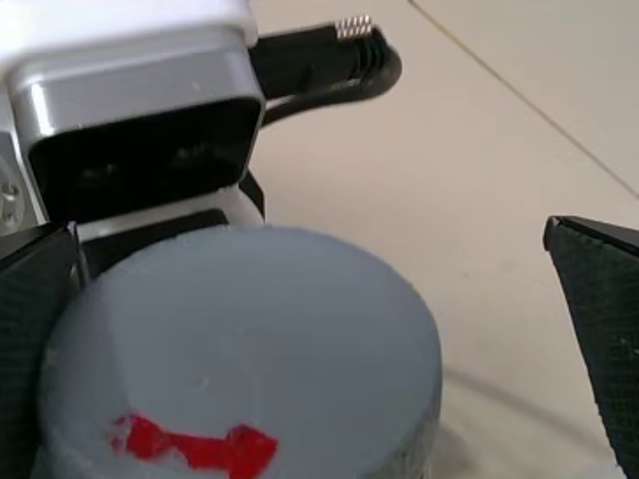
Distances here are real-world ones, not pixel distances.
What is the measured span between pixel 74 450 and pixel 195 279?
0.026m

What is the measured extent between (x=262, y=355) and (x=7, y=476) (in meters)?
0.029

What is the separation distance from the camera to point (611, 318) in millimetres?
89

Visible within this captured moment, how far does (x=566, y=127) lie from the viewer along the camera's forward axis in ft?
1.641

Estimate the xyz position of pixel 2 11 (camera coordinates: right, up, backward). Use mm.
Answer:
(-50, 36, -104)

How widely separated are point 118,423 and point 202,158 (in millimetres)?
62

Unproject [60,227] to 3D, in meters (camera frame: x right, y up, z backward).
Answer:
(-0.033, 0.002, -0.087)

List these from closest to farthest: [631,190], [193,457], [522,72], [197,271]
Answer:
[193,457]
[197,271]
[631,190]
[522,72]

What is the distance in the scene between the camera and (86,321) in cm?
8.6

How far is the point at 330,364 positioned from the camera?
8.0cm

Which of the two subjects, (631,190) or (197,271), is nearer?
(197,271)

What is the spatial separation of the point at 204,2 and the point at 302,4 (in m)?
0.643

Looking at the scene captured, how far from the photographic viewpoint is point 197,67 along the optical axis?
11.0 centimetres

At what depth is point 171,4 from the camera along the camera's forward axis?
0.110 m

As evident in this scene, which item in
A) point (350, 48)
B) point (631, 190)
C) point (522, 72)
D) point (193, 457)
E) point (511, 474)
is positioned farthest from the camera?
point (522, 72)

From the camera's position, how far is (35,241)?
7.9 centimetres

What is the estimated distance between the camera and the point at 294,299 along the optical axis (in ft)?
0.286

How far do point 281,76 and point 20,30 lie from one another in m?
0.056

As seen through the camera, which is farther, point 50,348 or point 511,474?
point 511,474

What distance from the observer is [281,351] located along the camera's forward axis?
8.0 cm

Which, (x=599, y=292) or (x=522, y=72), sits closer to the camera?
(x=599, y=292)

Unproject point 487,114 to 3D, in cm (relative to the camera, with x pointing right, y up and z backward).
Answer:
(12.3, 9.3, -51.8)
